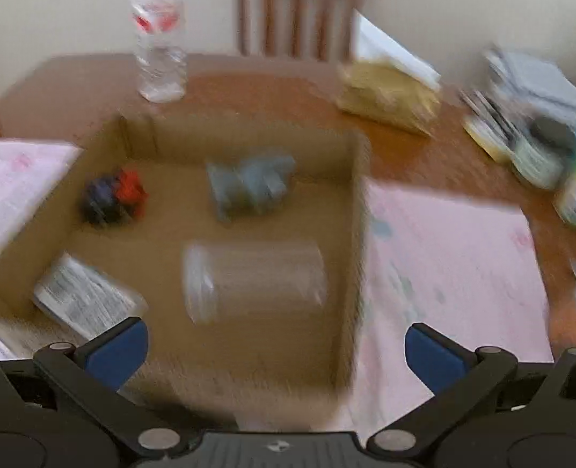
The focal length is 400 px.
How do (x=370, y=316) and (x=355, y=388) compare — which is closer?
(x=355, y=388)

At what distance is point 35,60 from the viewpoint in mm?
1303

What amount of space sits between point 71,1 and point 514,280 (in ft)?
5.090

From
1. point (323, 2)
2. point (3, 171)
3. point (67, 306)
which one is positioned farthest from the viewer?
point (323, 2)

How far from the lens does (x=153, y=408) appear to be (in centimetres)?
24.1

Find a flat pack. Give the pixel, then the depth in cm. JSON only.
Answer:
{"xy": [87, 295], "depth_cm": 27.4}

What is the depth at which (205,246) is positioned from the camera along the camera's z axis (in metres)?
0.333

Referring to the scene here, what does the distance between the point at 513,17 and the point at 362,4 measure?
0.511 m

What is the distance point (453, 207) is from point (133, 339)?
36.7 cm

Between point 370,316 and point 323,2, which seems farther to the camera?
point 323,2

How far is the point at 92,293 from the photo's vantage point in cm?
27.5

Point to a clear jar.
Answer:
[254, 287]

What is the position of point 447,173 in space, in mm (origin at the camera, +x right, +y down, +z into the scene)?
(189, -72, 444)

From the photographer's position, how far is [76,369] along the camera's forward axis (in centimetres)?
7.5

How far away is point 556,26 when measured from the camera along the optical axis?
98.7 cm

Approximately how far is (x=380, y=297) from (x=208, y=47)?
120.0cm

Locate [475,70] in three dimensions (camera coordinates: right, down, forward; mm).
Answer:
(646, -558, 1178)

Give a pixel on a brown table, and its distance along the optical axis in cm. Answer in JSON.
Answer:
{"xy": [77, 83], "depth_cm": 55.6}

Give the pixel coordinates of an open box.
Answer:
[358,206]

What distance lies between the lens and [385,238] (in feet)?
1.199

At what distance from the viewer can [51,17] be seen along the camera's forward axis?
1163 mm

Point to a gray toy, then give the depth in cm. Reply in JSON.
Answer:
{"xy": [248, 182], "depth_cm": 33.0}

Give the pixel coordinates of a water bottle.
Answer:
(157, 40)
